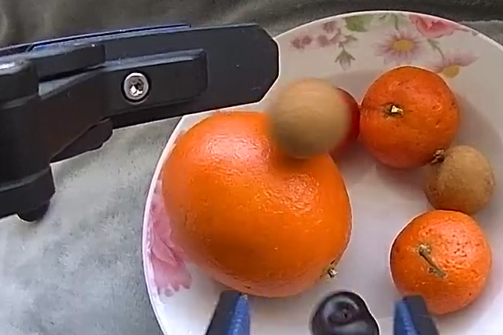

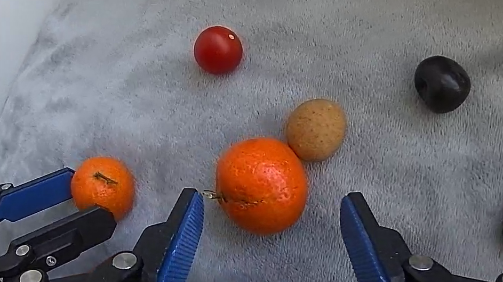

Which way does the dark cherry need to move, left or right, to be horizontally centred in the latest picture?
Left
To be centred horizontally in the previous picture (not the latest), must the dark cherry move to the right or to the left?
Left
